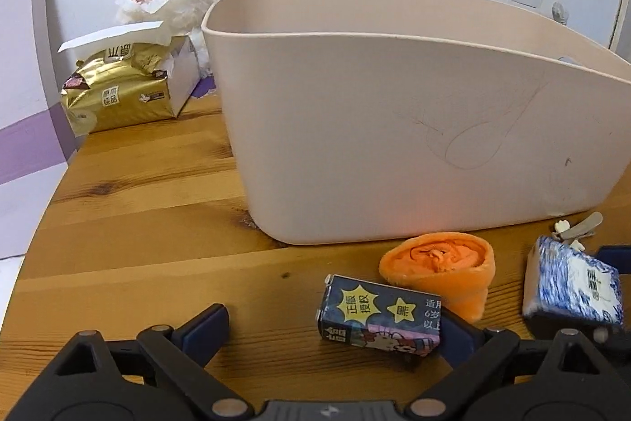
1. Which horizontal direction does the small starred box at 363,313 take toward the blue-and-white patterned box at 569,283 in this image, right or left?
Right
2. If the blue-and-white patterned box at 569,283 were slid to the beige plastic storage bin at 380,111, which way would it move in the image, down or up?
Up
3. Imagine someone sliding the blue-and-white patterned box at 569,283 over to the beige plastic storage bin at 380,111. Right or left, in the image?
Left
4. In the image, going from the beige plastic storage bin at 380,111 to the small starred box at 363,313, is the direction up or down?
Down
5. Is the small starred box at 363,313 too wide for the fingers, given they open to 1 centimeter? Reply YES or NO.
YES
